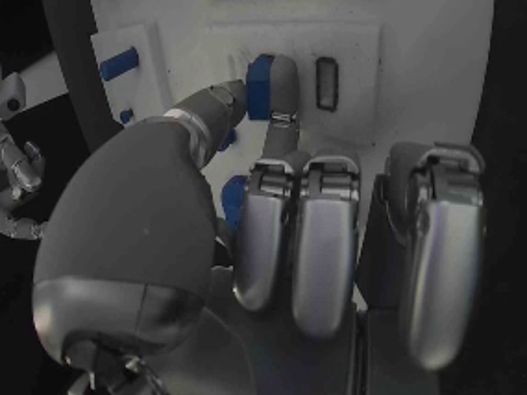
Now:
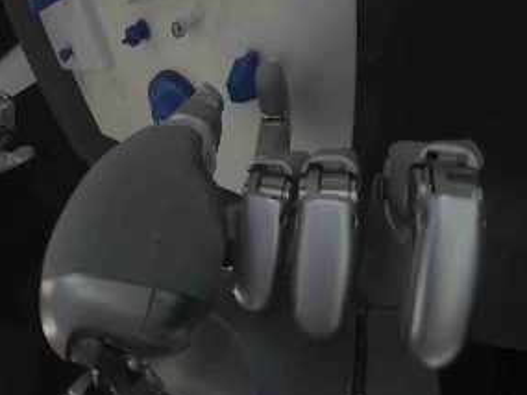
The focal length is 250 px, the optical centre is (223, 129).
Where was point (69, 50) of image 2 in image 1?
[129, 112]
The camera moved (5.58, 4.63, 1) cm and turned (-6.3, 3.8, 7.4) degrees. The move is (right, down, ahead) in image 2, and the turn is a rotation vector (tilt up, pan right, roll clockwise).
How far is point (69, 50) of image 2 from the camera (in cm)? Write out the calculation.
Same point in image 1: (129, 112)
Lens distortion: too large to triangulate
Estimated depth ≈ 26.4 cm
